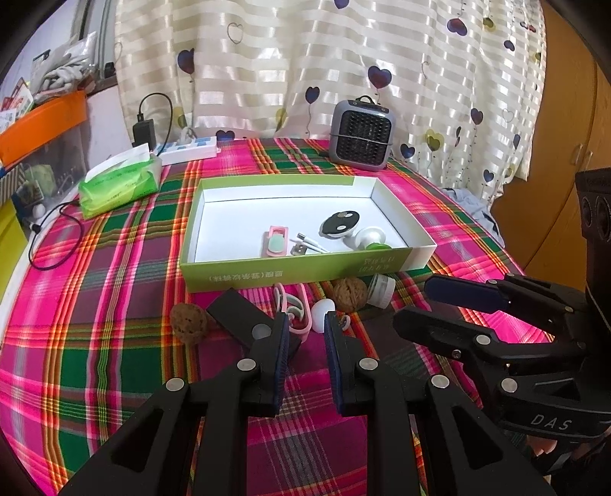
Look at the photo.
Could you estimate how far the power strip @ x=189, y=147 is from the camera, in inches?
roughly 14.9 in
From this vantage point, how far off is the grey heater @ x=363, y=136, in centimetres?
roughly 38.0 cm
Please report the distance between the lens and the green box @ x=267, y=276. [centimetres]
roughly 18.8 cm
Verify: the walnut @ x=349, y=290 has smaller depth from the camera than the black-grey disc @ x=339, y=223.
yes
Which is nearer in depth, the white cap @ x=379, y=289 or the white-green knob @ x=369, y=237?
the white cap
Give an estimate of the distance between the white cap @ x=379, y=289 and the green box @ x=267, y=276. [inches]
roughly 3.6 in
